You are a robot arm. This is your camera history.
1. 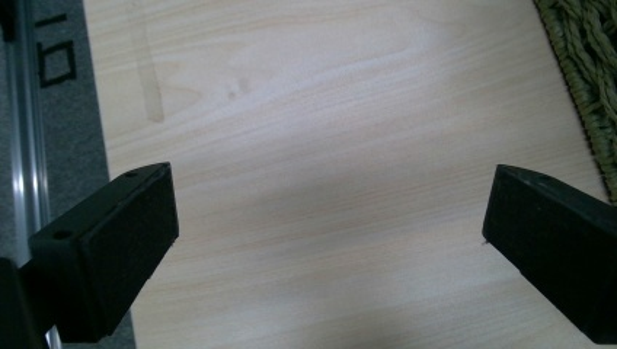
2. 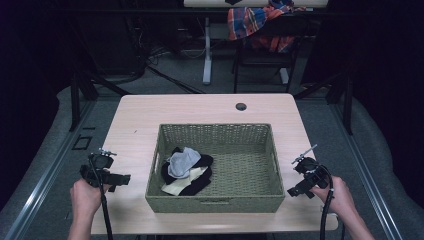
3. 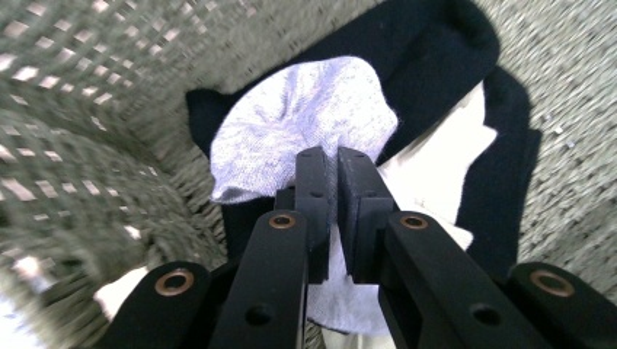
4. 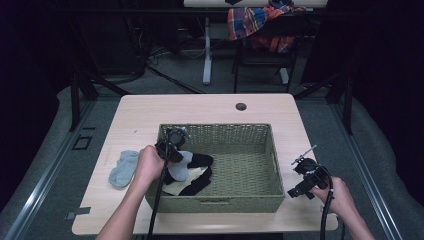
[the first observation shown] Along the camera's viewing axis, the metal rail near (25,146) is 34.1 in out.
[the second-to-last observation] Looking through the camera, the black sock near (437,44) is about 5.9 in away.
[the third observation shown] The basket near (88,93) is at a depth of 5.9 in.
